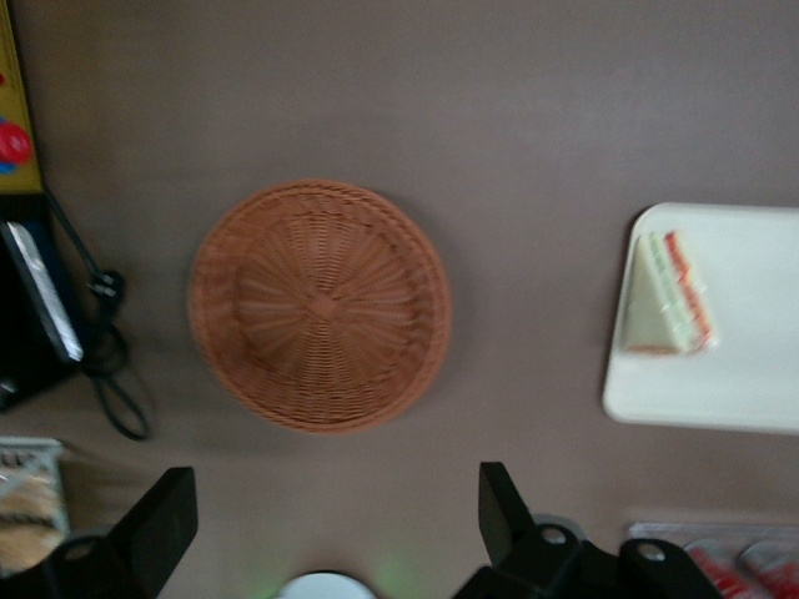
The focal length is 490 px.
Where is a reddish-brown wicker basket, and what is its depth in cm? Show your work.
Pixel: (320, 306)
Edge pixels: (228, 213), (415, 400)
Apparent size = sqrt((415 - 228)^2 + (400 - 213)^2) = 264 px
True size: about 29.3 cm
Distance = focal length * true size / apparent size = 490 * 29.3 / 264 = 54.4 cm
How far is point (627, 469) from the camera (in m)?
0.630
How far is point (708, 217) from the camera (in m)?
0.546
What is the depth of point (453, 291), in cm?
58.1
